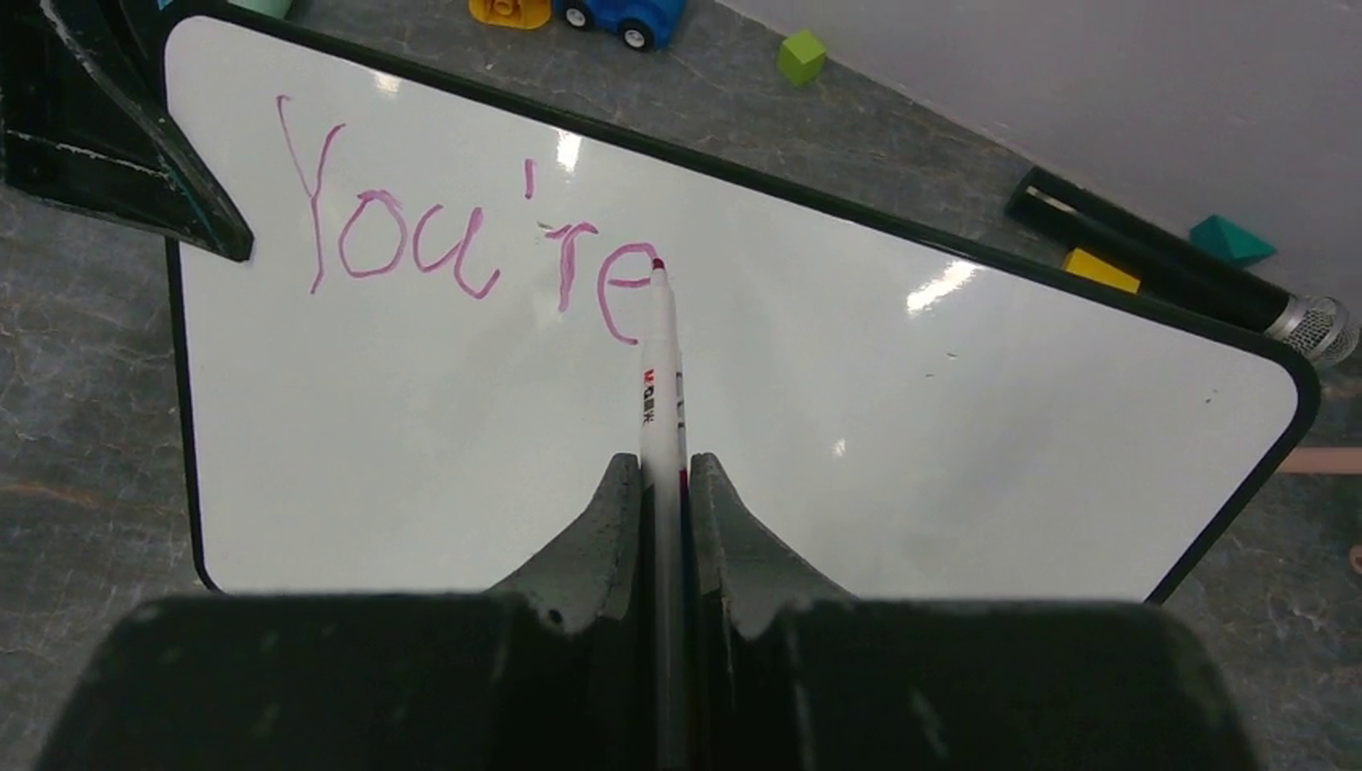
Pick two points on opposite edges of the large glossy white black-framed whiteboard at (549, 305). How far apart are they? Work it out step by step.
Real size ≈ 38.1 cm
Edge pixels: (176, 302), (1178, 311)
Size in pixels = √((1178 - 176)² + (311 - 302)²) = 1002 px
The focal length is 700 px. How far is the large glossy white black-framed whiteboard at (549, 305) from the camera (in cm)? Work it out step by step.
Distance = focal length × real size / size in pixels = 700 × 38.1 / 1002 = 26.6 cm
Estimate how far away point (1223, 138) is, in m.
0.444
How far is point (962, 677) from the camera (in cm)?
3.2
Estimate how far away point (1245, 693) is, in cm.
41.6
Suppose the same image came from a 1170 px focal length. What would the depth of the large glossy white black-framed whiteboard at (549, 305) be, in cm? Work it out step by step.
Distance = focal length × real size / size in pixels = 1170 × 38.1 / 1002 = 44.5 cm
